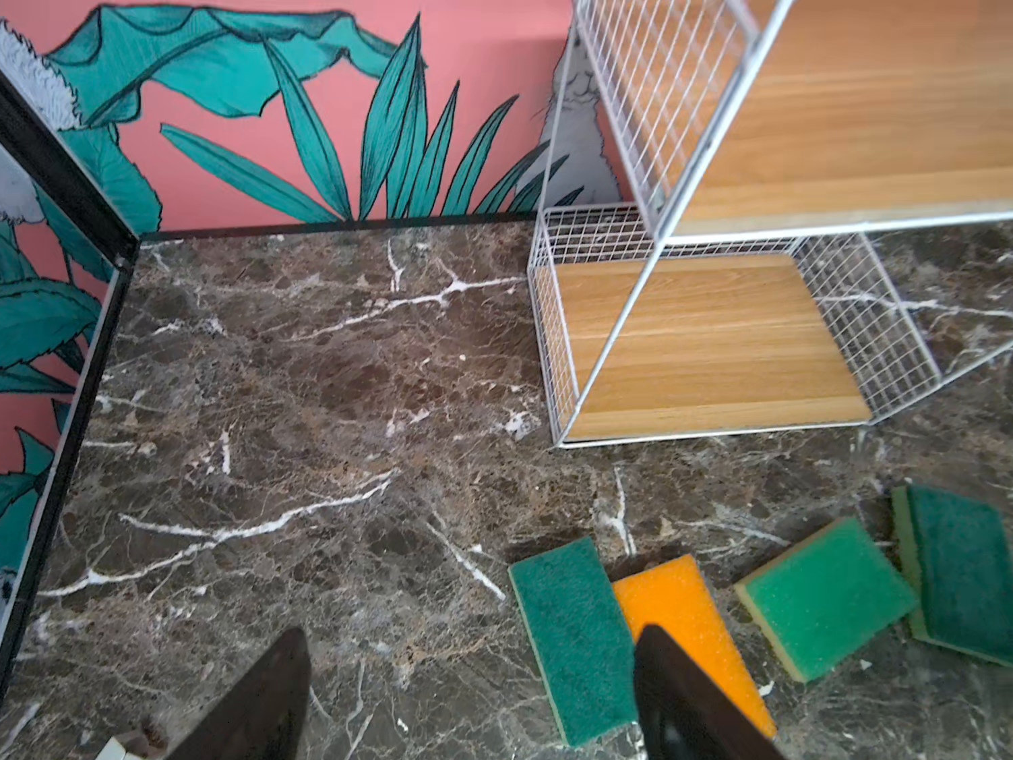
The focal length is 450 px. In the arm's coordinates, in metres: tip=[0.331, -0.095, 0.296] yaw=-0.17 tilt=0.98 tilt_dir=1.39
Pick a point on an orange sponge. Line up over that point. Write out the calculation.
Orange sponge: pixel (663, 597)
Spot straight below the gripper: (456, 664)
Offset right in the picture: about 0.157 m
Offset up in the picture: about 0.040 m
Picture right, in the arm's axes = (cos(yaw), sin(yaw)) = (cos(-0.17), sin(-0.17)) = (0.986, -0.169)
Picture up, in the arm's axes = (-sin(yaw), cos(yaw)) = (0.169, 0.986)
Move = offset right * picture right + offset up * picture up = 0.157 * (0.986, -0.169) + 0.040 * (0.169, 0.986) = (0.162, 0.013) m
Target = tip + move = (0.331, -0.095) + (0.162, 0.013) = (0.493, -0.082) m
Distance to move = sqrt(0.162^2 + 0.013^2) = 0.163 m
Already lined up (within 0.02 m)? 0.163 >= 0.02, so no
